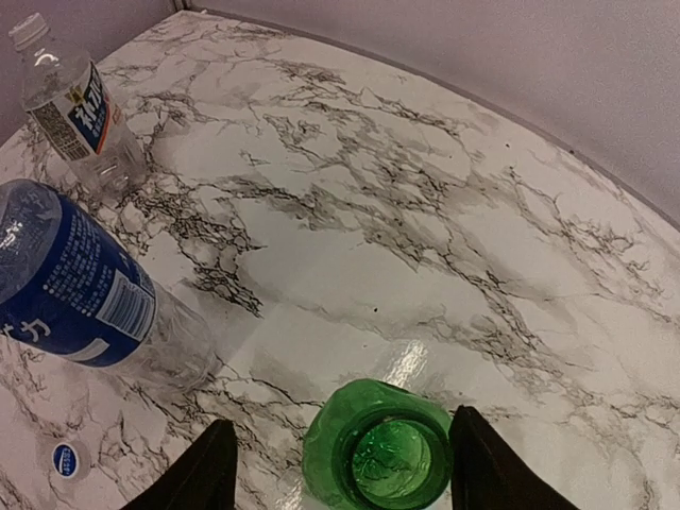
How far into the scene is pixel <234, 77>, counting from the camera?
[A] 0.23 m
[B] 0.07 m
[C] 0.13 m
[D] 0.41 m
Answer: D
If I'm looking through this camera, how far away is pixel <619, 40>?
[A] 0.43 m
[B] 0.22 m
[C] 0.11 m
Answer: B
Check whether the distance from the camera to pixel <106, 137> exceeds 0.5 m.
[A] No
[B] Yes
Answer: A
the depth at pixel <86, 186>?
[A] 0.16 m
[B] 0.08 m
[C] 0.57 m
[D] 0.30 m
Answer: D
